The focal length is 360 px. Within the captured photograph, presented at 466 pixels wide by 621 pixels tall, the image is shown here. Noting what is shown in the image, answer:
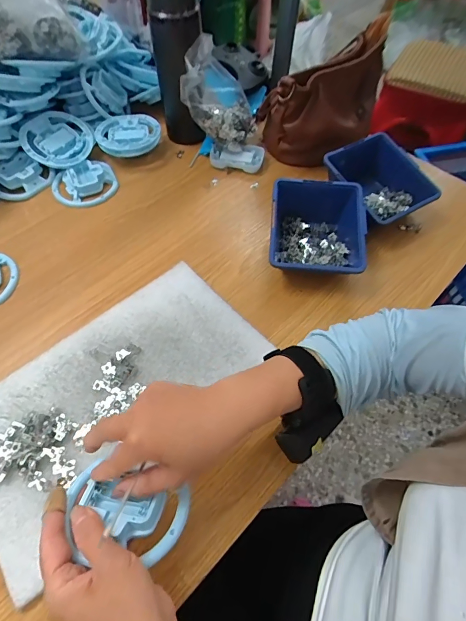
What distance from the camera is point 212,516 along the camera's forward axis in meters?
0.352

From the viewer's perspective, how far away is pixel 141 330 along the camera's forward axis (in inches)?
17.56

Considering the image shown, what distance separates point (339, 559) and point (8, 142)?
70.2cm

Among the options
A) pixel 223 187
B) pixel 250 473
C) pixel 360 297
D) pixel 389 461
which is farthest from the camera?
pixel 389 461

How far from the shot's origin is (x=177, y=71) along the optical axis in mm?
533

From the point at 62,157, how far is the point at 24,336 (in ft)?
0.997

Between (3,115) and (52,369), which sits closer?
(52,369)

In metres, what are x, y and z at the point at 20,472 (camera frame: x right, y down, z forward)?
(-0.210, 0.161, 0.359)

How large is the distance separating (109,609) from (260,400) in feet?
0.559

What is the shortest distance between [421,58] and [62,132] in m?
1.136

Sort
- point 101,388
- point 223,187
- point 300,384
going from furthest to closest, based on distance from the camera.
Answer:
point 223,187, point 101,388, point 300,384

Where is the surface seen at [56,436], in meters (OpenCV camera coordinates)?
(-0.182, 0.130, 0.374)

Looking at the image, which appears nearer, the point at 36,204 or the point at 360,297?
the point at 360,297

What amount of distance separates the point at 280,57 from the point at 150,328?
0.521 metres

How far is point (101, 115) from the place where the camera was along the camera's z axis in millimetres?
615

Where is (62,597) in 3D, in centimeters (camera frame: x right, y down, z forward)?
(-11.3, 19.0, 24.0)

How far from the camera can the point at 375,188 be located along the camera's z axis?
567 millimetres

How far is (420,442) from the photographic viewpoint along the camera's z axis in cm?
105.5

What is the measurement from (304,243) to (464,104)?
1020mm

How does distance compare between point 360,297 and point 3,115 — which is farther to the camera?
point 3,115

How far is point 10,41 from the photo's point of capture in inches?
20.24

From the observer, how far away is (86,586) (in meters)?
0.242

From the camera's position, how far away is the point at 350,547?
0.375 metres
